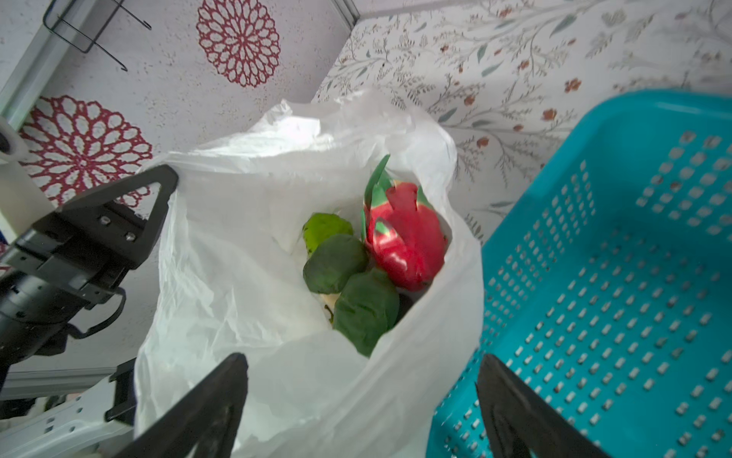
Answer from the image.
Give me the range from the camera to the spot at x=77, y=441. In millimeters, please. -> Approximately 333 mm
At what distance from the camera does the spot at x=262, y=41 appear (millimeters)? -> Approximately 578 mm
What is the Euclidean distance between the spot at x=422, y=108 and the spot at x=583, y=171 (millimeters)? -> Approximately 272 mm
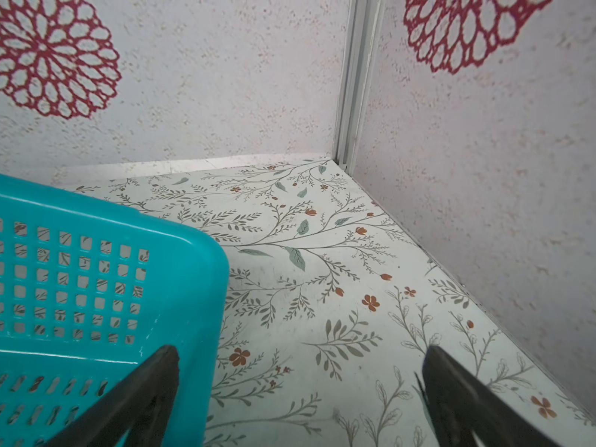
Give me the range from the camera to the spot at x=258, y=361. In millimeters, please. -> Approximately 199 mm
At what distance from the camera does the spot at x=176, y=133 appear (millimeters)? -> Approximately 438 mm
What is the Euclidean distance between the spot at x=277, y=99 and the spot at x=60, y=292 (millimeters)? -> Approximately 406 mm
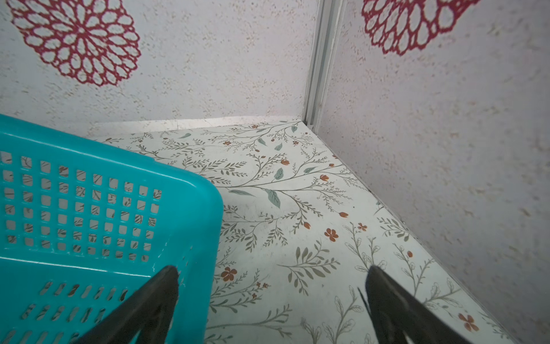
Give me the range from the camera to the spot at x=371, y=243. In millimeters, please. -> Approximately 234 mm
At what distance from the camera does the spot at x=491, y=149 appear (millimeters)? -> Approximately 212 mm
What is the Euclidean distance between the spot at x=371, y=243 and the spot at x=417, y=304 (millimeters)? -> Approximately 183 mm
